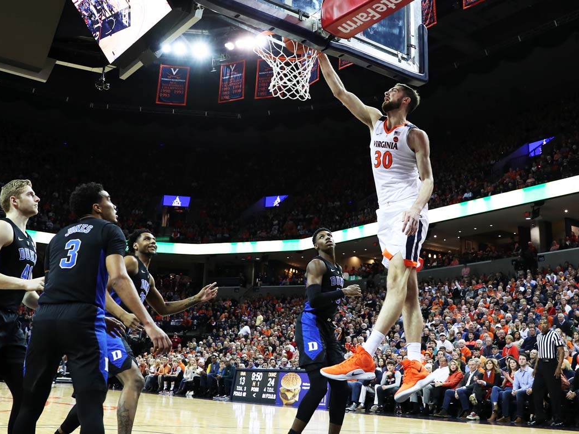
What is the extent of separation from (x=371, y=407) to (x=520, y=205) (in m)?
11.9

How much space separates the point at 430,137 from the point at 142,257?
84.8 ft

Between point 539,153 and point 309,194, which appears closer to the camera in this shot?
point 539,153

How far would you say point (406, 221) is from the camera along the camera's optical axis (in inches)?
150

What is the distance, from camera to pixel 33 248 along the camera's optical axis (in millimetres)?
4524

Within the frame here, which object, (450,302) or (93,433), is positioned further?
(450,302)

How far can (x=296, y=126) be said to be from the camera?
32229 millimetres

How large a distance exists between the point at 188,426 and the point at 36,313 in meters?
5.31

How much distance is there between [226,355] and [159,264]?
17.6 meters

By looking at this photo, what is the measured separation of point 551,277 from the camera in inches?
705

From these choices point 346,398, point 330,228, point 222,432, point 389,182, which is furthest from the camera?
point 330,228

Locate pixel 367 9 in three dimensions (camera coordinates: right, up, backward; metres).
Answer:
(0.62, 1.67, -4.82)

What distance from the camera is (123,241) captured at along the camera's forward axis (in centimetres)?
349

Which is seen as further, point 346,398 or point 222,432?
point 222,432

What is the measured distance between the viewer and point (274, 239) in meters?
30.3

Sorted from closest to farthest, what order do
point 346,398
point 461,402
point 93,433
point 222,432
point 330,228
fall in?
point 93,433
point 346,398
point 222,432
point 461,402
point 330,228

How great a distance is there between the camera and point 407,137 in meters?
4.21

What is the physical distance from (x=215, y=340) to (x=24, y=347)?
2126 cm

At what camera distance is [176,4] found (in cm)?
811

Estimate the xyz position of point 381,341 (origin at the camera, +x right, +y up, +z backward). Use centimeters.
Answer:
(63, -86, -415)

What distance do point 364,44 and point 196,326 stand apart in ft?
77.5

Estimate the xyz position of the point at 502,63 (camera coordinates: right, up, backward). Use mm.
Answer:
(8780, 6357, -25112)

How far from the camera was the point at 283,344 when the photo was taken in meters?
19.4
